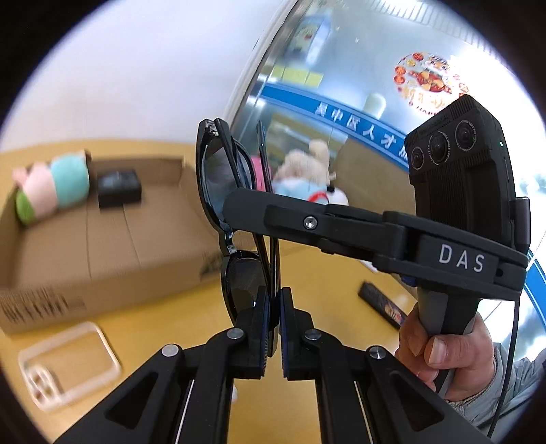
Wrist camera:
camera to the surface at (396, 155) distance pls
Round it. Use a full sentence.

In camera coordinates, the surface at (396, 155) has a depth of 59cm.

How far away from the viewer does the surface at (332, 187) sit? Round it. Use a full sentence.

The surface at (332, 187) has a depth from the camera of 65cm.

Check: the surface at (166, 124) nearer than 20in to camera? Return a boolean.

False

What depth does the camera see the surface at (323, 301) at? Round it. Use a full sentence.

From where the picture was taken, the surface at (323, 301) is about 41cm away.

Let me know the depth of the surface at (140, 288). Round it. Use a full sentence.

The estimated depth of the surface at (140, 288) from the camera is 21cm.

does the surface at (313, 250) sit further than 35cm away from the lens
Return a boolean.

True

